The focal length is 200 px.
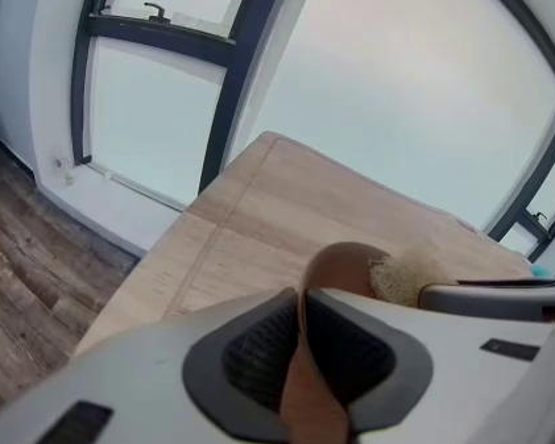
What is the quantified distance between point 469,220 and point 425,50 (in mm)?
951

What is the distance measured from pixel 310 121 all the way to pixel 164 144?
667 mm

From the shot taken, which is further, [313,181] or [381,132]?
[381,132]

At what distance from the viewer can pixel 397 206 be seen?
0.373 m

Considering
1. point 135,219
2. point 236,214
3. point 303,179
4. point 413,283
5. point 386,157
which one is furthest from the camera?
point 135,219

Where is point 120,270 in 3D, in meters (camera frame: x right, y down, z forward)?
(-0.659, 0.227, 0.744)

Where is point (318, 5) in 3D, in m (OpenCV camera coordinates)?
(0.126, -0.742, 0.432)

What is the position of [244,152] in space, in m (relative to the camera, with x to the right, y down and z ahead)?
(-0.054, -0.110, 0.303)

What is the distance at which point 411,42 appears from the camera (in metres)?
0.443

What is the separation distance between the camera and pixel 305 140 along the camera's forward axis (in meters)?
0.751

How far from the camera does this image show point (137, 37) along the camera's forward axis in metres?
0.510

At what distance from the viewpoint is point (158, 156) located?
2.807 feet

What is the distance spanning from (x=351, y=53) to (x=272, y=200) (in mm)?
692

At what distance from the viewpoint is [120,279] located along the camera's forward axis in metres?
0.718

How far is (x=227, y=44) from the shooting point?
504 millimetres

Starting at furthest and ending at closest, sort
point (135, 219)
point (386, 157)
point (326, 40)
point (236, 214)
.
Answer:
point (135, 219), point (386, 157), point (326, 40), point (236, 214)

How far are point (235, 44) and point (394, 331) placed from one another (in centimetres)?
77.9

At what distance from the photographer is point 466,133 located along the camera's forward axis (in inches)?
23.48

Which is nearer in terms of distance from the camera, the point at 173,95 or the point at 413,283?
the point at 413,283

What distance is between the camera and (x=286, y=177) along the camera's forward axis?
0.289 meters

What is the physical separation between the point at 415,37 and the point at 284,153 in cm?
72.3

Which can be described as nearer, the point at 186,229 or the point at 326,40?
the point at 186,229

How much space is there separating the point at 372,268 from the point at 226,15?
0.905 meters
